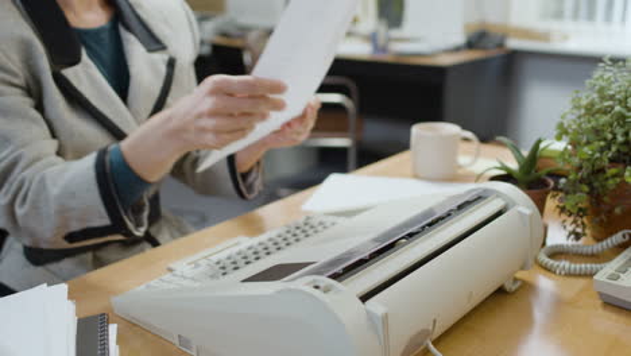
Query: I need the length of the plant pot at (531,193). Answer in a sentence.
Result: It's about 0.09 m long.
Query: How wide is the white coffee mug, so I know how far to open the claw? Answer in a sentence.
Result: It's about 0.12 m across.
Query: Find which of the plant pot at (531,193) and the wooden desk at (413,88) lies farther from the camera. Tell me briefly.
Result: The wooden desk.
